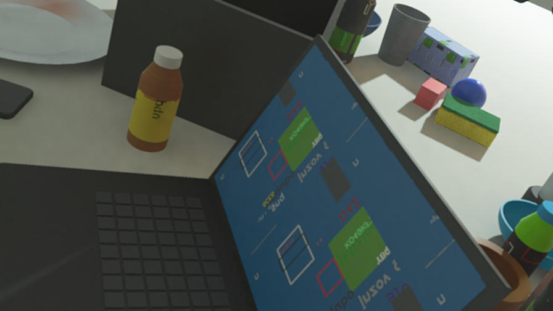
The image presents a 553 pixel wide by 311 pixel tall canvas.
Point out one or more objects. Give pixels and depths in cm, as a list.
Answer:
- bottle (156, 101): 67.8 cm
- sponge (468, 120): 104.8 cm
- box (442, 57): 123.0 cm

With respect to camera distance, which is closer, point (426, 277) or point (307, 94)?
point (426, 277)

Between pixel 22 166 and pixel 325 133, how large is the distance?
12.17 inches

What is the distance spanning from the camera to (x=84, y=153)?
2.214 feet

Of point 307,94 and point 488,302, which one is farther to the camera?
point 307,94

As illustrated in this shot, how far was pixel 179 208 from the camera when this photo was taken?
634mm

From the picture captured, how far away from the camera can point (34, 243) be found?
20.93 inches

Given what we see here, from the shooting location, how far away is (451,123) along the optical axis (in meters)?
1.059

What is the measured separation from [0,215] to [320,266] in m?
0.294

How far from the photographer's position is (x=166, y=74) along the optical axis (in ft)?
2.199

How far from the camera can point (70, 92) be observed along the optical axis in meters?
0.766

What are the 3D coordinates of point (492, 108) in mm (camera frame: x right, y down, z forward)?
(440, -95, 1222)

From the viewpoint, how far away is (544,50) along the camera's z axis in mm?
1763

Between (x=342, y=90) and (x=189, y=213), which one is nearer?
(x=342, y=90)

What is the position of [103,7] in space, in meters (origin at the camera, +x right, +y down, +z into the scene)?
(-0.290, -0.248, 1.004)

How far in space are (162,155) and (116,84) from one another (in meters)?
0.145

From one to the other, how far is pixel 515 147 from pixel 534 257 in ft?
1.458

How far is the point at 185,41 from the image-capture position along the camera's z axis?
0.748 m
